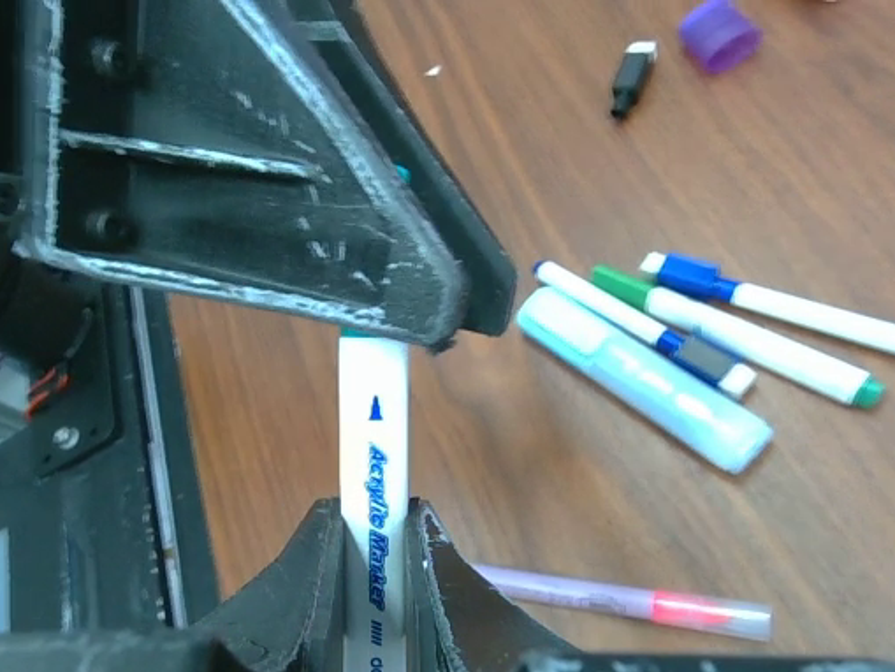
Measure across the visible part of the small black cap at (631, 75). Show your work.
Real size ~ 4.2 cm
Edge pixels: (613, 117), (646, 41)
Size in the image = sqrt((646 - 613)**2 + (117 - 41)**2) = 83 px
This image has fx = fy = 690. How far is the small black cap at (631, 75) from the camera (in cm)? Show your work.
Depth = focal length * real size / size in the image = 690 * 4.2 / 83 = 34.9 cm
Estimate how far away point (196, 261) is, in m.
0.130
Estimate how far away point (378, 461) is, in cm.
13.0
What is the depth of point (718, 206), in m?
0.307
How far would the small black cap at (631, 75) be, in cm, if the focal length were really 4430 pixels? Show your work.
Depth = focal length * real size / size in the image = 4430 * 4.2 / 83 = 224.2 cm
